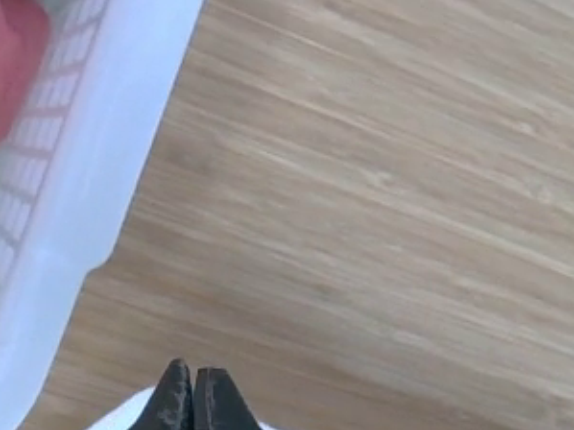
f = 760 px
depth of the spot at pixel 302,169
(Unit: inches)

approx. 10.8 inches

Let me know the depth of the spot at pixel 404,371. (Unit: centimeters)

approx. 28.5 centimeters

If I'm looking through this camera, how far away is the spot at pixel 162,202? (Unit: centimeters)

approx. 26.1 centimeters

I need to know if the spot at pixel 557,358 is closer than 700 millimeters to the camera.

yes

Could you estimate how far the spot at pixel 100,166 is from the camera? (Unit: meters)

approx. 0.152 meters

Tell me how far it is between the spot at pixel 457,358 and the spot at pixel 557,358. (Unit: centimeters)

approx. 4.2 centimeters

